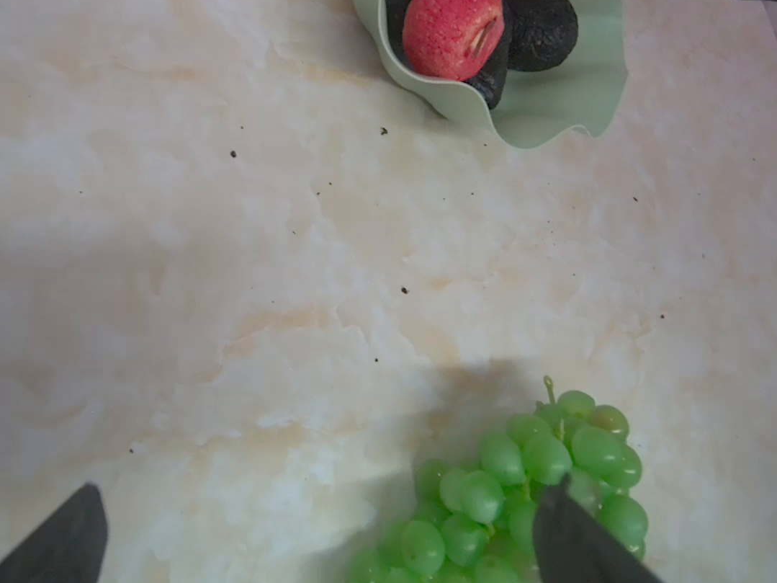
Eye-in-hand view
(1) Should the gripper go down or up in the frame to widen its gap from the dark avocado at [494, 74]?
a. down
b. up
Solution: a.
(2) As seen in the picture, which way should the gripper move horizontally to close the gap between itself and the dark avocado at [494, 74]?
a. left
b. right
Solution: b.
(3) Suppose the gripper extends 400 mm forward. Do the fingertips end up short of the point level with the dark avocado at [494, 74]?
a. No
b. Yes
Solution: a.
